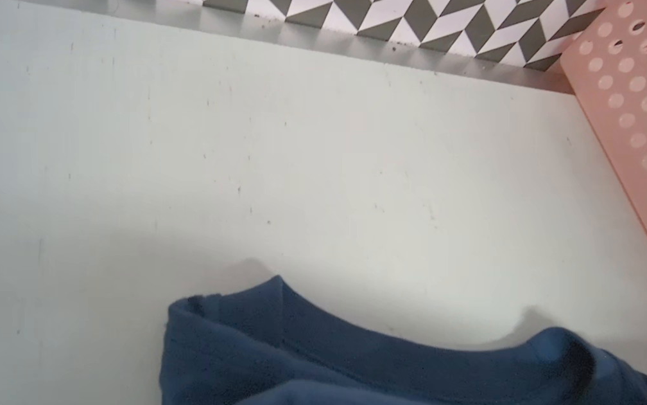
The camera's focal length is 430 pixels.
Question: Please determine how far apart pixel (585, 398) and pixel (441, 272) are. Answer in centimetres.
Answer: 7.7

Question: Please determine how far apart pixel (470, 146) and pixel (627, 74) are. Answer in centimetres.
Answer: 13.4

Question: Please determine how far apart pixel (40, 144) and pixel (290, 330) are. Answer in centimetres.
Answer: 12.2

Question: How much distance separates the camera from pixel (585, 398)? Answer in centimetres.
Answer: 20.9

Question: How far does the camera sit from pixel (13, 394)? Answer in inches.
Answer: 4.8

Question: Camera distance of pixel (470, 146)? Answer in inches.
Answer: 10.9

